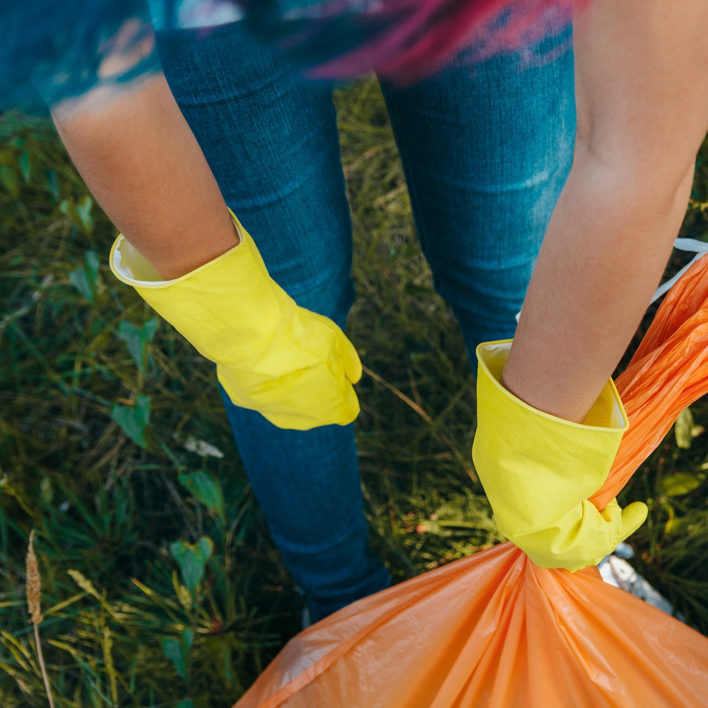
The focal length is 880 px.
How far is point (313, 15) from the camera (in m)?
0.422
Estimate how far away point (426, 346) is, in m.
0.985
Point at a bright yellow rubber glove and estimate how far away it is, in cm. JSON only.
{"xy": [254, 335], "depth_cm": 56.6}
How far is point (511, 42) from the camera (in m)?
0.536
